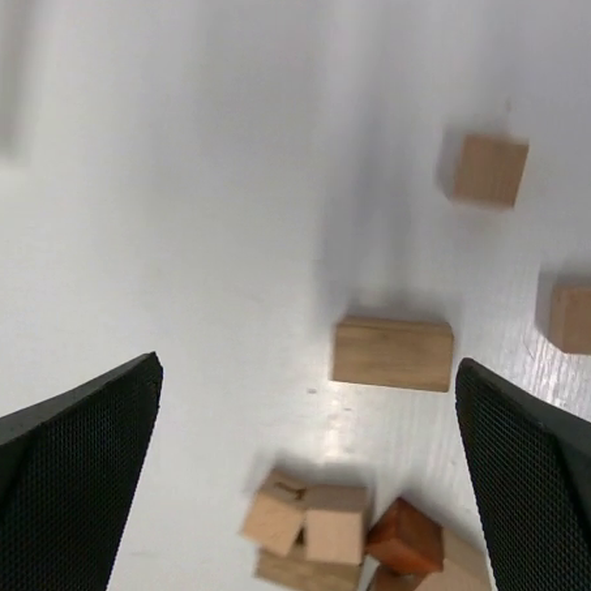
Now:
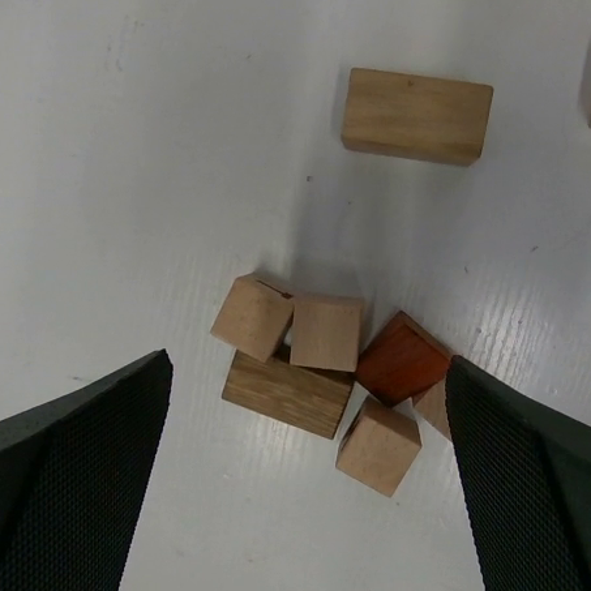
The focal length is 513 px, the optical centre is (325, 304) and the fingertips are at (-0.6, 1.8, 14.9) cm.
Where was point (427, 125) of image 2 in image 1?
[402, 368]
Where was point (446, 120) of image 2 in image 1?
[418, 364]
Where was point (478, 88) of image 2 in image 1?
[442, 338]
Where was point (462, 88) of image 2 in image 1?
[428, 337]
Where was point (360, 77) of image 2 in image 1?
[344, 332]
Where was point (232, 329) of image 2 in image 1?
[257, 531]
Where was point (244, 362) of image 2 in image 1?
[271, 548]
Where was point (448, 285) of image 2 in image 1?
[438, 474]
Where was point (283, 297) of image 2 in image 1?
[297, 498]
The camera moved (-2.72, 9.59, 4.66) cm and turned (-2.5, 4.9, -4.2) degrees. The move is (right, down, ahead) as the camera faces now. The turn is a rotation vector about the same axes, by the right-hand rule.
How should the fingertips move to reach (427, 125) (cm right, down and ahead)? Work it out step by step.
Same point in image 1: (402, 368)
Lens distortion: small
With the camera's turn undone = (402, 368) rotated by (2.5, -4.9, 4.2) degrees = (353, 349)
Parallax in y = 349 - 125 = 224 px
Pixels from centre = 349 - 304 = 45 px
Depth = (focal length * move down - pixels from centre * move ahead) / parallax = (513 * 9.59 - 45 * 4.66) / 224 = (4919.67 - 209.7) / 224 = 4709.97 / 224 = 21.0 cm
Right of the camera = (x - centre x) * depth / focal length = (427 - 325) * 21.0 / 513 = 4.2 cm
Down from the camera = (y - centre y) * depth / focal length = (125 - 304) * 21.0 / 513 = -7.3 cm
From the fingertips = (right, down, depth) - fingertips = (4.2, -7.3, 21.0) - (-0.6, 1.8, 14.9) = (4.8, -9.1, 6.1) cm
Between the fingers? no
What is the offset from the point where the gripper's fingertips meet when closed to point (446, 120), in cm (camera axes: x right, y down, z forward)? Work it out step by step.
Same point in image 1: (418, 364)
Lens distortion: small
With the camera's turn undone = (418, 364) rotated by (2.5, -4.9, 4.2) degrees = (369, 346)
Parallax in y = 346 - 120 = 226 px
Pixels from centre = 346 - 304 = 42 px
Depth = (focal length * move down - pixels from centre * move ahead) / parallax = (513 * 9.59 - 42 * 4.66) / 226 = (4919.67 - 195.72) / 226 = 4723.95 / 226 = 20.9 cm
Right of the camera = (x - centre x) * depth / focal length = (446 - 325) * 20.9 / 513 = 4.9 cm
Down from the camera = (y - centre y) * depth / focal length = (120 - 304) * 20.9 / 513 = -7.5 cm
From the fingertips = (right, down, depth) - fingertips = (4.9, -7.5, 20.9) - (-0.6, 1.8, 14.9) = (5.5, -9.3, 6.0) cm
Between the fingers? no
